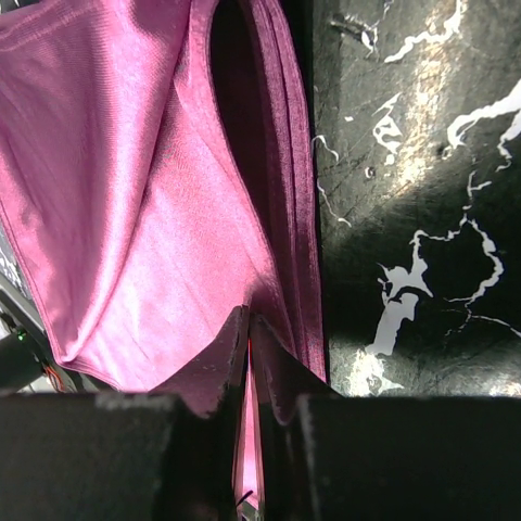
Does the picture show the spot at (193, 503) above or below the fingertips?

below

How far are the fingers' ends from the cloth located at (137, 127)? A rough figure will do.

~3 in

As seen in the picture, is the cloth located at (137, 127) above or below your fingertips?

above

